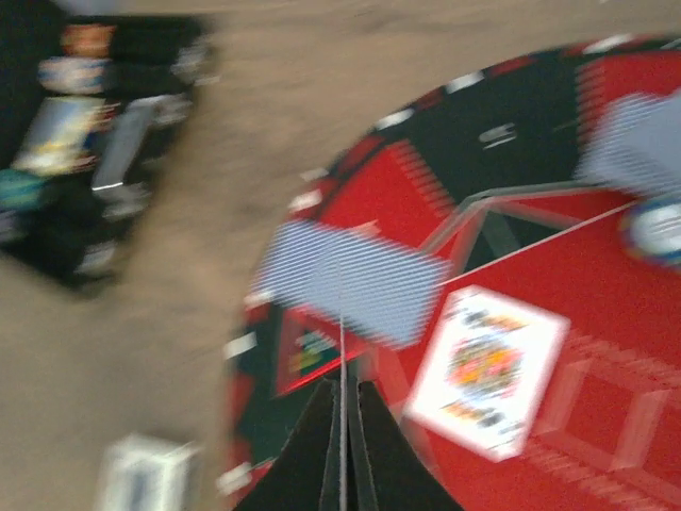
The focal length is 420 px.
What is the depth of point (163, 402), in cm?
33.9
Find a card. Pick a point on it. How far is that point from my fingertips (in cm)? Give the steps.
Where the fingertips would meet: at (345, 405), depth ≈ 9.5 cm
Card: at (485, 369), depth ≈ 25.2 cm
Forward = object depth − fingertip depth = 25.2 − 9.5 = 15.7 cm
Right of the fingertips ≈ 8.8 cm
Down from the fingertips ≈ 3.5 cm
Straight-line distance = √(forward² + right² + down²) = √(15.7² + 8.8² + 3.5²) = 18.3 cm
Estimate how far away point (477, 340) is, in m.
0.258
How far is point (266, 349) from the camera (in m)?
0.313
